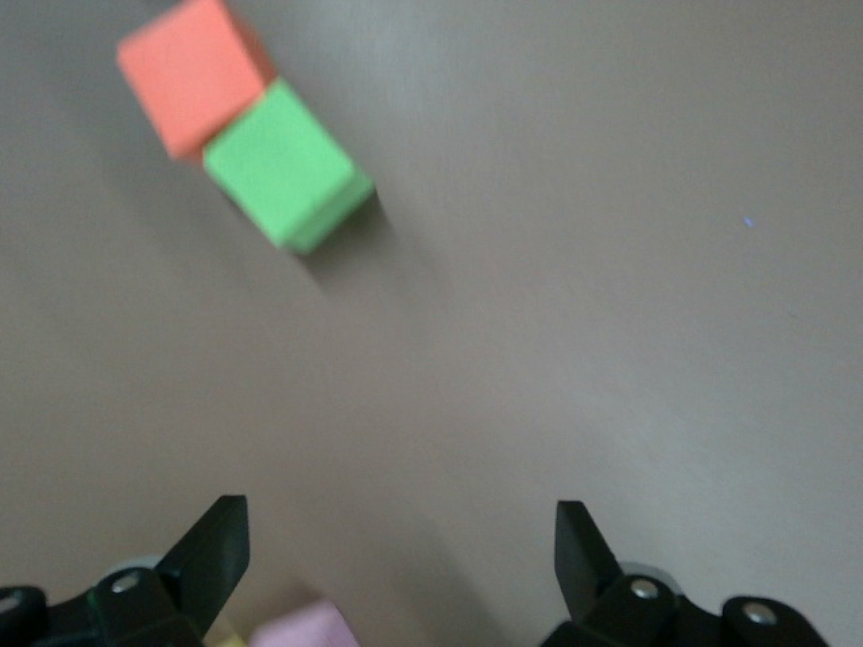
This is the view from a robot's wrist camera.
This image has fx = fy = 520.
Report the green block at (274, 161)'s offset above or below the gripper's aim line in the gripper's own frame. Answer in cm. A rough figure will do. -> 14 cm up
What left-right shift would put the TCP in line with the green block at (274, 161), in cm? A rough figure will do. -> 7 cm left
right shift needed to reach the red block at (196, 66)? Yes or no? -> no
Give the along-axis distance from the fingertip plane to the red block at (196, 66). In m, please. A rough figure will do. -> 0.12 m
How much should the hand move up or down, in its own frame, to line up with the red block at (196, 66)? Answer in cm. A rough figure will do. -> 19 cm up
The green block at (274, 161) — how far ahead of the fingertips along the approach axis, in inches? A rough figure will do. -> 5 in
